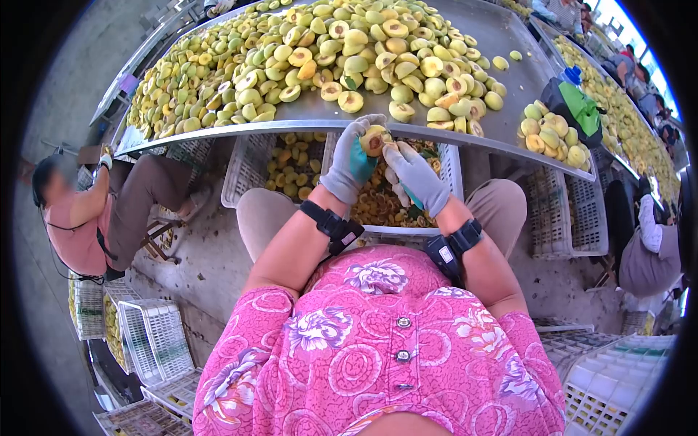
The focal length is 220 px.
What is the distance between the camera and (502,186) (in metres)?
0.410

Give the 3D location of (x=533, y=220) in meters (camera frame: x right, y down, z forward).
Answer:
(0.883, -0.008, 0.847)

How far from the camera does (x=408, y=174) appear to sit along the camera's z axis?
1.090 feet

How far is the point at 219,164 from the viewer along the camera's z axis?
1039mm

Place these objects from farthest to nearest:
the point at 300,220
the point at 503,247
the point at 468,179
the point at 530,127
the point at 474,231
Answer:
1. the point at 468,179
2. the point at 530,127
3. the point at 503,247
4. the point at 300,220
5. the point at 474,231

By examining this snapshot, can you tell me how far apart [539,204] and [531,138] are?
52.9cm

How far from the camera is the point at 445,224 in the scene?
0.332m

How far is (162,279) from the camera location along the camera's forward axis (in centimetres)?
93.4

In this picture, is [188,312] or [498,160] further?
[188,312]

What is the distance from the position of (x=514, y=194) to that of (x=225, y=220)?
1.134m

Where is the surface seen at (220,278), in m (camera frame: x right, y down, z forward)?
(-0.658, 0.271, 0.921)

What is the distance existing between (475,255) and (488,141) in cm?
29.3

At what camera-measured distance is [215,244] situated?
0.942 metres

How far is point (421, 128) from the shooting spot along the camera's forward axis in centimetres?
43.3

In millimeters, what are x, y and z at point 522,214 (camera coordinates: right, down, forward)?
(363, -18, 385)

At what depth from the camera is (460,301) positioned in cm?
23.9

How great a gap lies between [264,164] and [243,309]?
82.5cm

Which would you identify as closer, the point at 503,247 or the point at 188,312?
the point at 503,247

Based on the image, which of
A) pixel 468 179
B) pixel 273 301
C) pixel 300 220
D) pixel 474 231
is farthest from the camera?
pixel 468 179

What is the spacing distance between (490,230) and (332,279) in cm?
31.7

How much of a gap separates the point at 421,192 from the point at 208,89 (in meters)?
0.784

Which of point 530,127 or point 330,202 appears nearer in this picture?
point 330,202

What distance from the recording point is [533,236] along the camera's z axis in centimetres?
82.3
